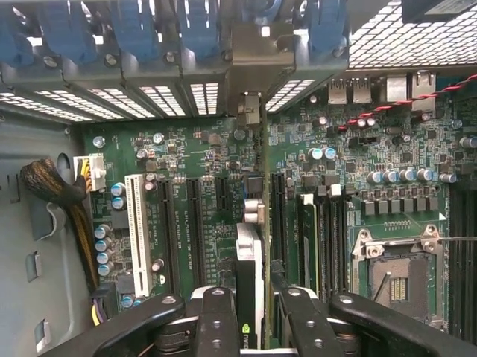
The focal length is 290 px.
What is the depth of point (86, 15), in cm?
9.2
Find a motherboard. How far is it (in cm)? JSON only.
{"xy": [360, 195], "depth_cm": 22.6}
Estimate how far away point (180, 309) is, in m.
0.093
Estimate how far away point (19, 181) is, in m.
0.148
